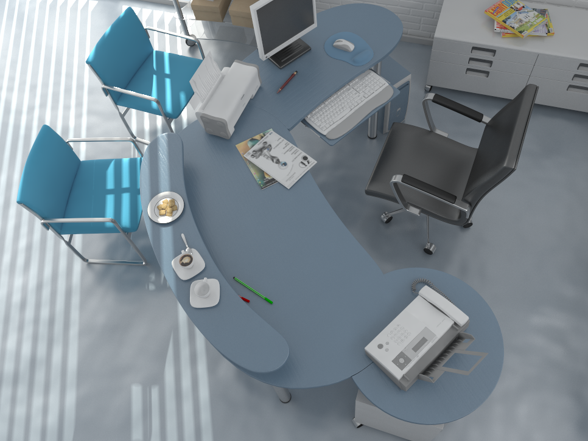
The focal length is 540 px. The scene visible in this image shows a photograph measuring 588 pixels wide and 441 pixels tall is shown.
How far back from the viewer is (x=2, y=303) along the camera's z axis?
320 centimetres

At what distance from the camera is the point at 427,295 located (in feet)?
6.94

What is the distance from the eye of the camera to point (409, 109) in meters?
3.63

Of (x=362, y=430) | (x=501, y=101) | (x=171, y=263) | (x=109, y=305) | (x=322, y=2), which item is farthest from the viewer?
(x=322, y=2)

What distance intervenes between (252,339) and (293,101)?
4.23 ft

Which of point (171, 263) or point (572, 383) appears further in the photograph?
point (572, 383)

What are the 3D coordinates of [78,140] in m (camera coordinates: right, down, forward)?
(-1.21, -0.45, 3.05)

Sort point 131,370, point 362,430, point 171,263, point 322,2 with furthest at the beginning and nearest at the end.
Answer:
point 322,2 → point 131,370 → point 362,430 → point 171,263

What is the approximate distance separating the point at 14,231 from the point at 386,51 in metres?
2.53

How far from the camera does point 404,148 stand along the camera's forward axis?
9.63 feet

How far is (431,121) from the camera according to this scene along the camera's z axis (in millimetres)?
2955

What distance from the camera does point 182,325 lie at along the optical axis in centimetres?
303

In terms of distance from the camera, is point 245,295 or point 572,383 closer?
point 245,295

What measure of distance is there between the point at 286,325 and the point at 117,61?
6.82 feet

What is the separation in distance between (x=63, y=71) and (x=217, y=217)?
95.4 inches

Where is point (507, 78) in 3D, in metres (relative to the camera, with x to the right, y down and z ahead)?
(1.35, -0.90, 3.39)

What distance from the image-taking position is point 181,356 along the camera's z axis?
9.68 feet

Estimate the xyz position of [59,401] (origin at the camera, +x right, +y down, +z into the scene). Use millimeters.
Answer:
(-1248, 964, 2891)

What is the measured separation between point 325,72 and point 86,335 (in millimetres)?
1966

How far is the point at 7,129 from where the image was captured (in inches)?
152

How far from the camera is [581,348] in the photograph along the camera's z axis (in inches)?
109

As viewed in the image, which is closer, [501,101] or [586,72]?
[586,72]

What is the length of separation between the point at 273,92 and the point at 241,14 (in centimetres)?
113
